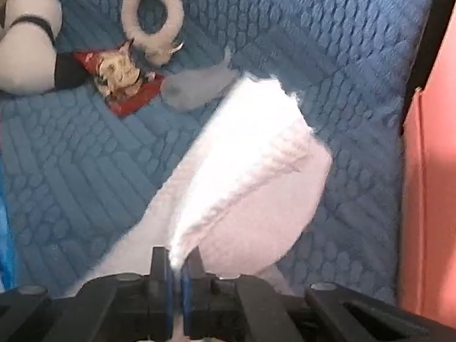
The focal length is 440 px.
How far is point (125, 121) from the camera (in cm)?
32.4
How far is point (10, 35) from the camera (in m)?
0.329
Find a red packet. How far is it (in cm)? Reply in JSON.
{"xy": [121, 75], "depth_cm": 33.1}
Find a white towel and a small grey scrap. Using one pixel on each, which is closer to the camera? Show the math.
White towel: at (245, 163), depth ≈ 13.1 cm
Small grey scrap: at (193, 84), depth ≈ 33.3 cm
Compare the depths: 13.1 < 33.3
Answer: white towel
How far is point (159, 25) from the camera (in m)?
0.365
